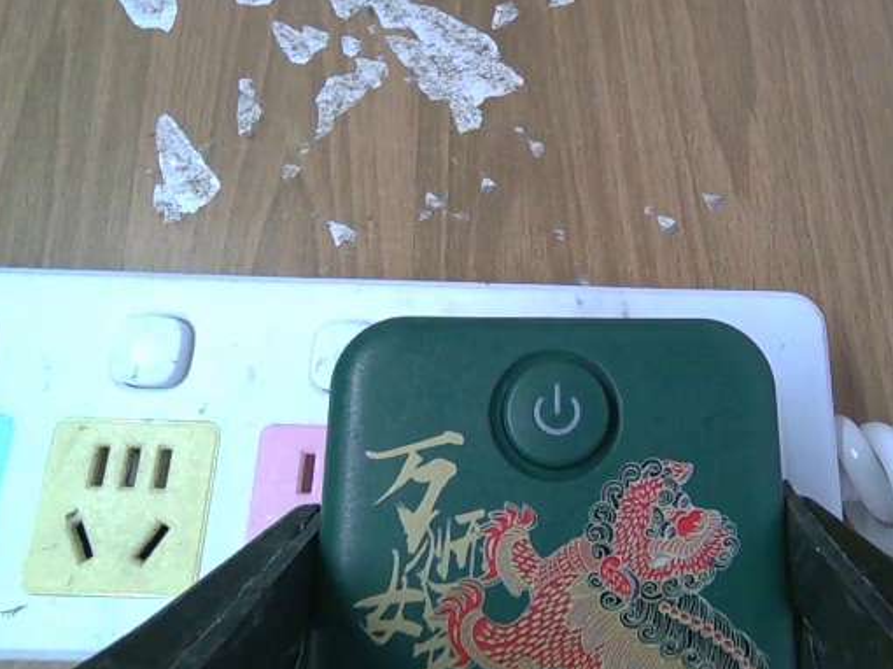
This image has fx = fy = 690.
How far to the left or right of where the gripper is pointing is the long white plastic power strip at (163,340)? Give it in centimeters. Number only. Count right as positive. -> -8.2
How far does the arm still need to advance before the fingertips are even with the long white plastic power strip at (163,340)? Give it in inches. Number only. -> 2.2
